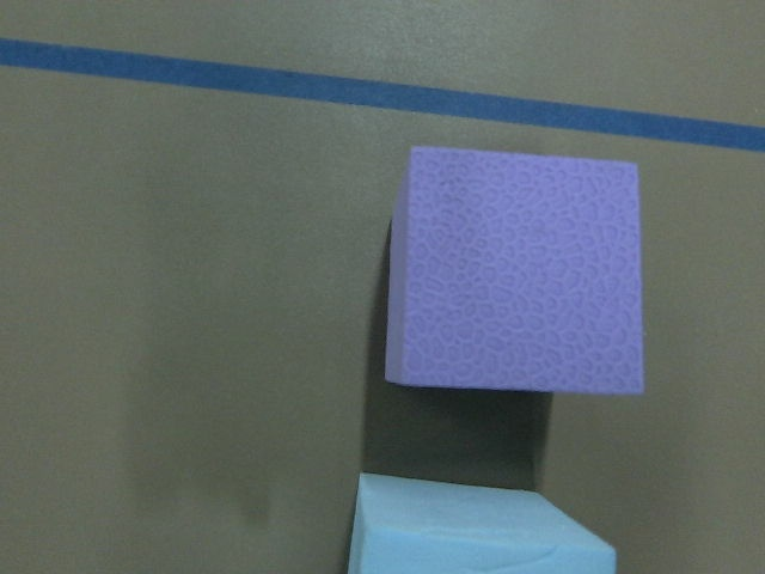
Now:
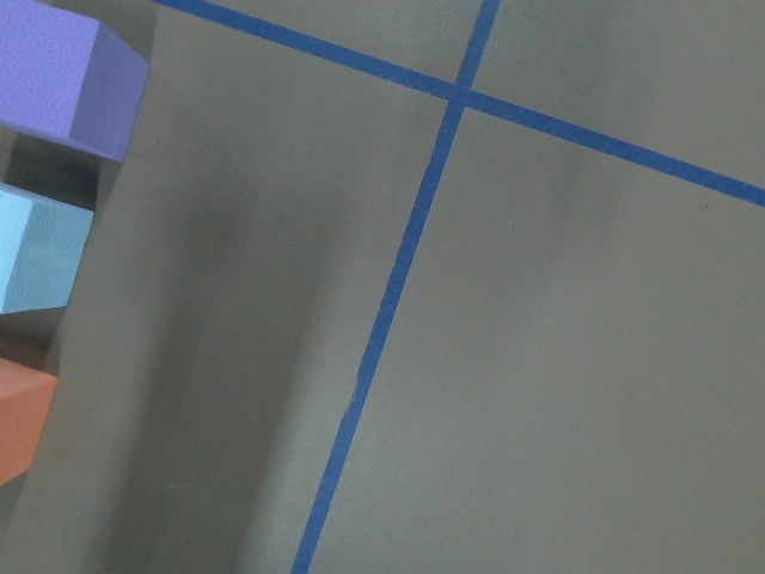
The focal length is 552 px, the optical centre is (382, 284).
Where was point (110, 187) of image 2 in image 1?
[543, 434]
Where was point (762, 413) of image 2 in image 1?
out of view
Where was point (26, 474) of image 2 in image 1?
out of view
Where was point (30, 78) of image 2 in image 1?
[544, 297]
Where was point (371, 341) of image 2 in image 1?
out of view
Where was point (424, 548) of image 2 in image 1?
out of view
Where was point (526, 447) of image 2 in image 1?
out of view
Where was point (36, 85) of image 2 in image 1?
[559, 308]
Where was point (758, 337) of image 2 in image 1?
out of view
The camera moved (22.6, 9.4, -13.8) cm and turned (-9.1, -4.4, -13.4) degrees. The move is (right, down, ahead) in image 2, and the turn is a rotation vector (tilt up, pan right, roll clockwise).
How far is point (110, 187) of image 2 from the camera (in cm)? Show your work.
Same point in image 1: (543, 434)
Lens distortion: small
With the camera's turn undone = (543, 434) rotated by (9.1, 4.4, 13.4) degrees = (554, 383)
Shift in x = 554 − 110 = 444 px
Pixels from centre = 554 − 382 = 172 px
Depth = (focal length × move right − pixels from centre × move ahead) / shift = (552 × 22.6 − 172 × (-13.8)) / 444 = (12475.2 − (-2373.6)) / 444 = 14848.8 / 444 = 33.4 cm
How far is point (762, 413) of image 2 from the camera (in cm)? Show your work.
Same point in image 1: out of view, so can't triangulate
Depth by eye ≈ 34.1 cm
